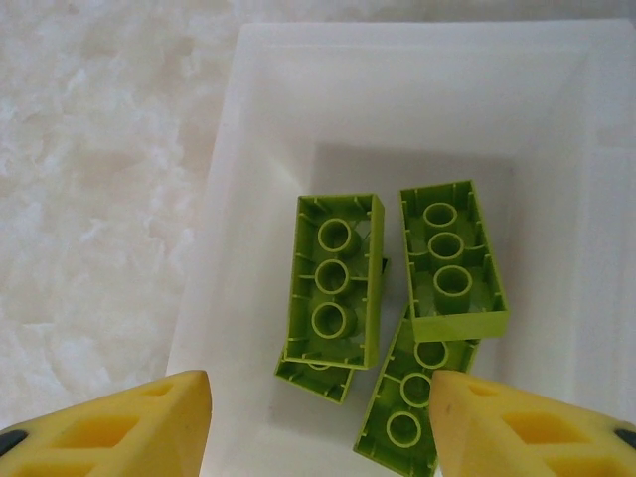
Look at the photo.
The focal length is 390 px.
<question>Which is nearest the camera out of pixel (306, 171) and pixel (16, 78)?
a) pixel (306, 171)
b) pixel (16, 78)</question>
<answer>a) pixel (306, 171)</answer>
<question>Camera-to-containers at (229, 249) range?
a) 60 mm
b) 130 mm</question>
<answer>b) 130 mm</answer>
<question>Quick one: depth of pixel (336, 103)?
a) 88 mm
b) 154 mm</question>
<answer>b) 154 mm</answer>
